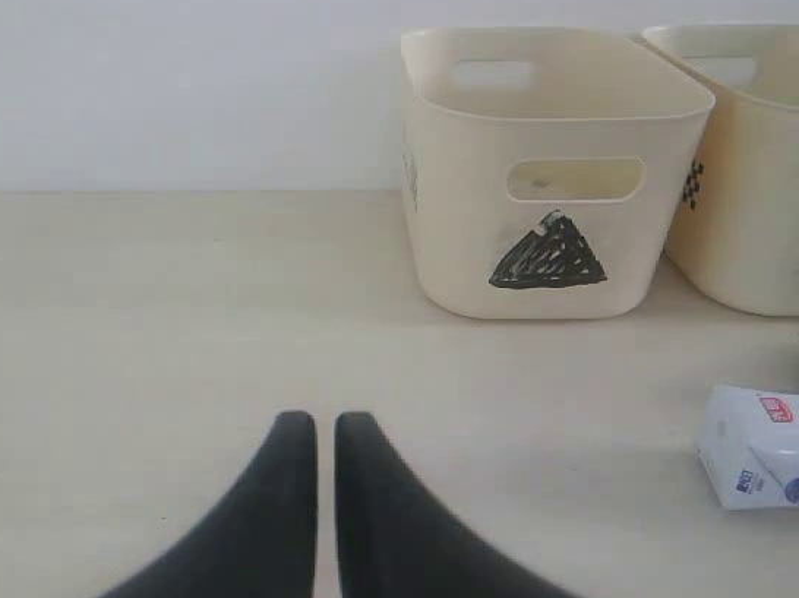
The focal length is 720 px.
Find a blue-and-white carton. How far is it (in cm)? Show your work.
Pixel: (751, 448)
Endpoints: (747, 389), (747, 509)
Apparent size = 509 - 389 = 120 px
Physical size ~ 5.5 cm
Distance = focal length * physical size / apparent size = 720 * 5.5 / 120 = 33.0 cm
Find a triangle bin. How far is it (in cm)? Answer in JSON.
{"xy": [550, 171], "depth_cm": 46.9}
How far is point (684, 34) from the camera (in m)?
0.58
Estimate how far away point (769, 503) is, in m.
0.33
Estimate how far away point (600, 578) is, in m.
0.30
